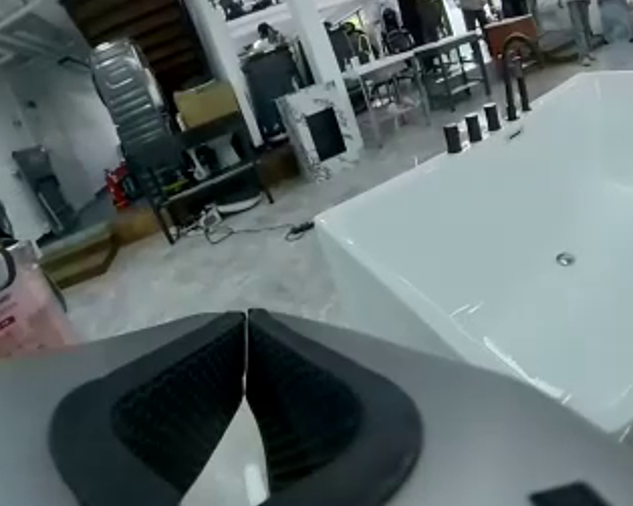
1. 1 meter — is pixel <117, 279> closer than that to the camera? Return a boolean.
false
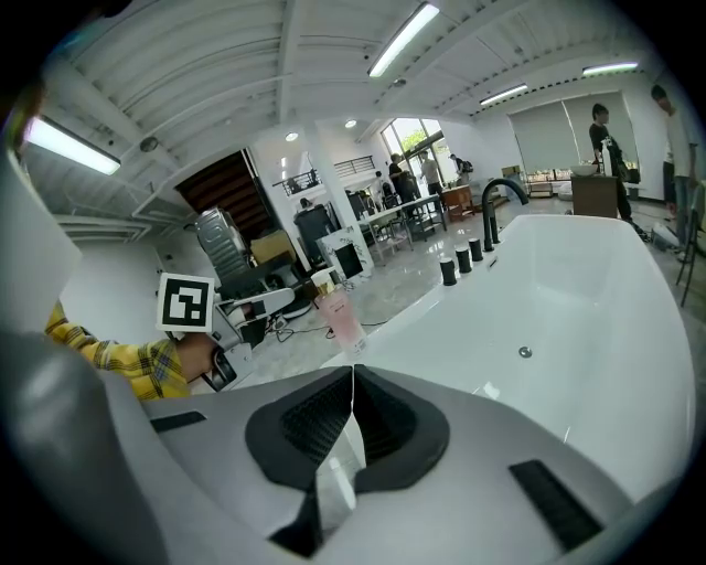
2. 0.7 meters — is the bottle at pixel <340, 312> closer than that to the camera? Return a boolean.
true
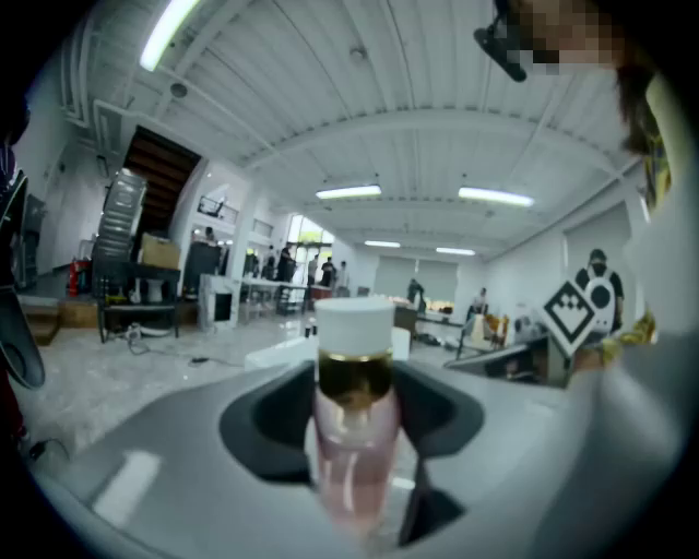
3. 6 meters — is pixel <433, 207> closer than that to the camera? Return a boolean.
true
